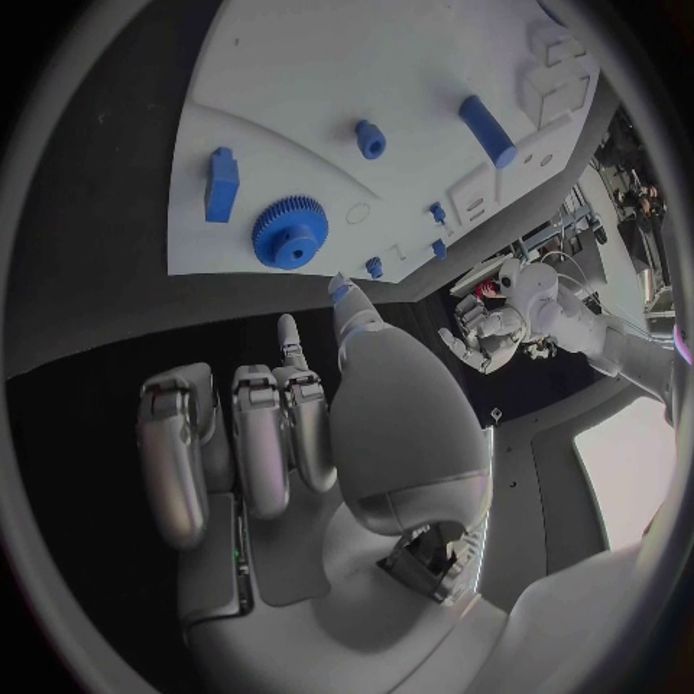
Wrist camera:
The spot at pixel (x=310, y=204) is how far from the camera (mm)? Depth: 122 millimeters.
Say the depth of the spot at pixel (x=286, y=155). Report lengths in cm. Maybe 8.6 centimeters.
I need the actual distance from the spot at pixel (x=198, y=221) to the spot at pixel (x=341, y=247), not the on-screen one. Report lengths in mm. That's roughly 141 millimeters.
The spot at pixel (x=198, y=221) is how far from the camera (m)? Approximately 0.094 meters.
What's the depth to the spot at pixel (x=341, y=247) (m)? Maybe 0.199 meters.
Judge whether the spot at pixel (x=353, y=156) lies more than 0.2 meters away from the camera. No
